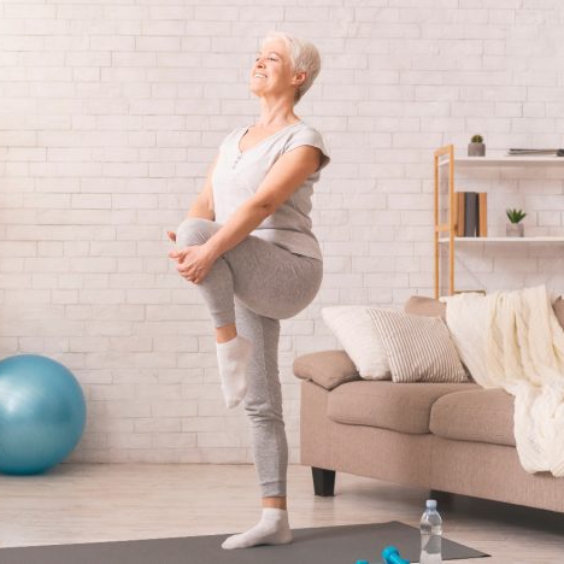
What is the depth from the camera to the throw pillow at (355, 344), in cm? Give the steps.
Edge pixels: (343, 305), (371, 379)
Physical size parallel to the image plane ≈ 31.8 cm
Size in pixels = √((371 − 343)² + (379 − 305)²) = 79 px
Focal length ≈ 1070 px
Depth = focal length × physical size / size in pixels = 1070 × 31.8 / 79 = 430.7 cm
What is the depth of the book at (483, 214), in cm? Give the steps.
Edge pixels: (482, 192), (482, 237)
Physical size parallel to the image plane ≈ 22.5 cm
Size in pixels = 237 − 192 = 45 px
Depth = focal length × physical size / size in pixels = 1070 × 22.5 / 45 = 535.0 cm
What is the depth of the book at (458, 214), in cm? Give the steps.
Edge pixels: (459, 191), (459, 237)
Physical size parallel to the image plane ≈ 22.5 cm
Size in pixels = 237 − 191 = 46 px
Depth = focal length × physical size / size in pixels = 1070 × 22.5 / 46 = 523.4 cm
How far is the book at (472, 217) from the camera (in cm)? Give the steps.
Edge pixels: (471, 192), (471, 237)
Physical size parallel to the image plane ≈ 22.3 cm
Size in pixels = 237 − 192 = 45 px
Depth = focal length × physical size / size in pixels = 1070 × 22.3 / 45 = 530.2 cm
